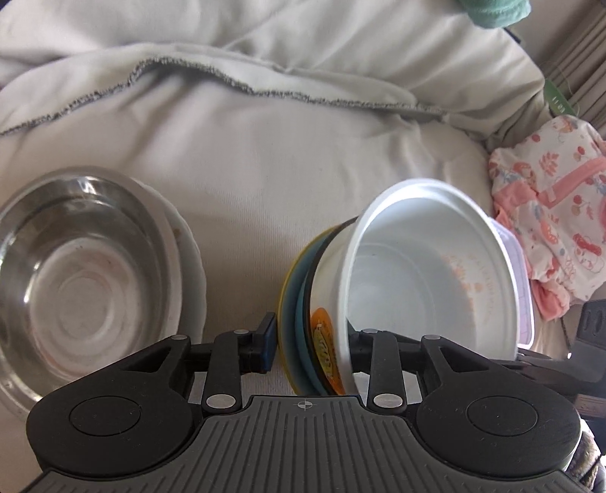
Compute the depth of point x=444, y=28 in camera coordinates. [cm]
around 33.1cm
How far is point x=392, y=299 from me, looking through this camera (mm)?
around 178mm
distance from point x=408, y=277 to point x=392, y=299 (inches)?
around 0.7in
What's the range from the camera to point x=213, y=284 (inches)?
around 8.2in
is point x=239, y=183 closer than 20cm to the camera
nope
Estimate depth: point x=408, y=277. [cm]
around 17.8cm
